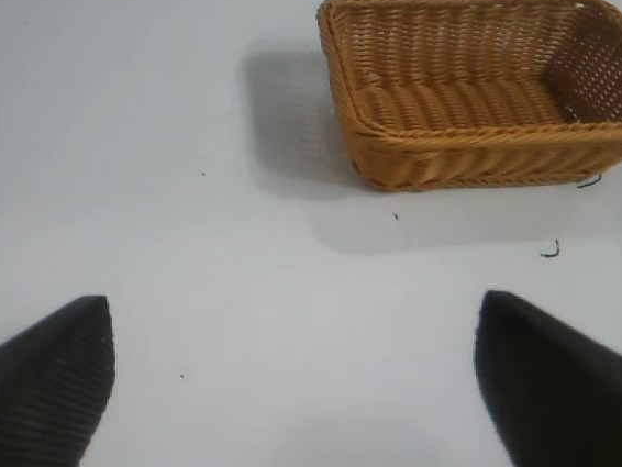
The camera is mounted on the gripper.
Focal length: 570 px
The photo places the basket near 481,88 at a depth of 551 mm.
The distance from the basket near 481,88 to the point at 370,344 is 295 mm.
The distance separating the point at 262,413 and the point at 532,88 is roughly 407 mm.
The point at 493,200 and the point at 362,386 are 203 mm apart.
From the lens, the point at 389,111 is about 520 mm away.
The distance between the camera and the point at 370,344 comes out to 395 mm.
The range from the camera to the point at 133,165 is 474 mm.
